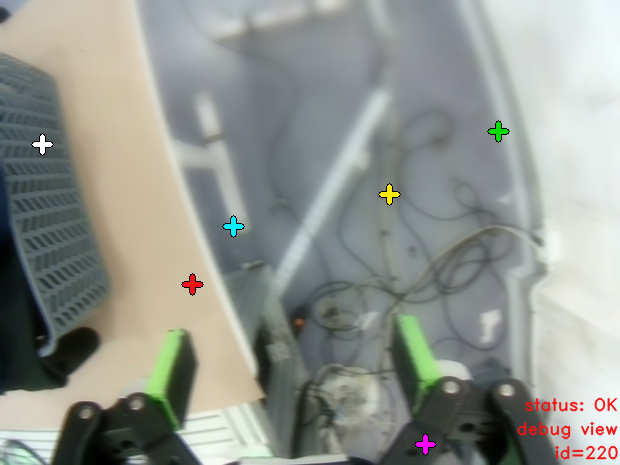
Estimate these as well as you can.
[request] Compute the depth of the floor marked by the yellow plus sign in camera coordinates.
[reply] 1.216 m
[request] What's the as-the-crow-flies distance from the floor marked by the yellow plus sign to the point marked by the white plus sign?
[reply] 1.096 m
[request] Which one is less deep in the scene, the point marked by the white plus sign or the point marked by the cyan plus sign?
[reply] the point marked by the white plus sign
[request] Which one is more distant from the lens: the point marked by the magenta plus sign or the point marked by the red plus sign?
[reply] the point marked by the red plus sign
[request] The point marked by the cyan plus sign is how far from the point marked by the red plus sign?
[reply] 0.893 m
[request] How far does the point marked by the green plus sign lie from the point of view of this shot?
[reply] 1.168 m
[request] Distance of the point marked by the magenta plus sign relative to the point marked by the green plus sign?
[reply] 1.382 m
